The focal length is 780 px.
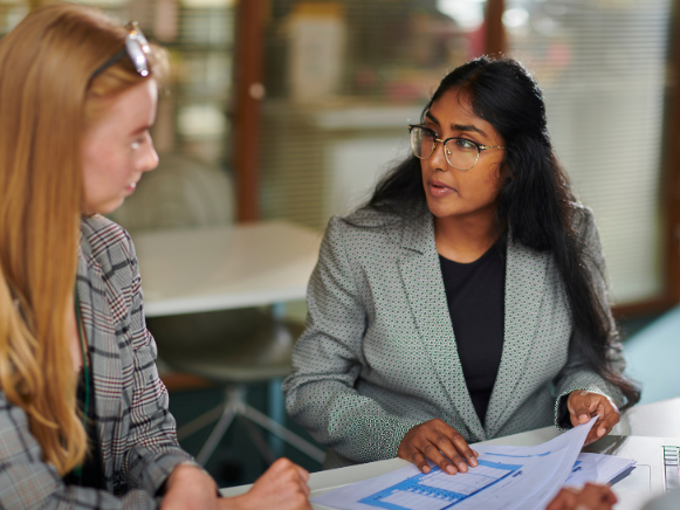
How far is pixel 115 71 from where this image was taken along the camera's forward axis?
958mm

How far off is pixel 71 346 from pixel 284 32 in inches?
105

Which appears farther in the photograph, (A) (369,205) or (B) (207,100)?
(B) (207,100)

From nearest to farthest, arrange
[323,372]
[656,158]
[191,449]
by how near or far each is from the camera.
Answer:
[323,372], [191,449], [656,158]

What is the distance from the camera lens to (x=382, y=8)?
370 cm

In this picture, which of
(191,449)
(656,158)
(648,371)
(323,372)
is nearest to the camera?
(323,372)

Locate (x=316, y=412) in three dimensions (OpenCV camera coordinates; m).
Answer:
(-0.05, 0.31, 1.52)

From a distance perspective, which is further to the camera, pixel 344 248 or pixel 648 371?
pixel 648 371

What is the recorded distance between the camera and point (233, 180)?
354 centimetres

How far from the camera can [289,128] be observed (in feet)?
11.8

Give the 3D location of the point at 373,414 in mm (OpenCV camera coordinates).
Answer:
(64, 301, 1465)

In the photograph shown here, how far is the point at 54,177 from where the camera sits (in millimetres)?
929

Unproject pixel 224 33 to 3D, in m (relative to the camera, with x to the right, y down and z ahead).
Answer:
(-0.50, -0.96, 3.38)

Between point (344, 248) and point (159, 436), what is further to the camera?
point (344, 248)

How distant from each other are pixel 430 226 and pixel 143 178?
5.93 feet

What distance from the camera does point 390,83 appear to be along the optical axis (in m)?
3.79

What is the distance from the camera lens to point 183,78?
3337 millimetres

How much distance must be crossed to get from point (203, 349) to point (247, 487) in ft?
4.98

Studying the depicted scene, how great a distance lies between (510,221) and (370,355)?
41cm

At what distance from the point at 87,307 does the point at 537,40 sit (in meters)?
3.59

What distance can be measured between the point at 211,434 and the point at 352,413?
1.65m

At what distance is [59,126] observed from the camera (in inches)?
36.1

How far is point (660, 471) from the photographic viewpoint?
1212mm
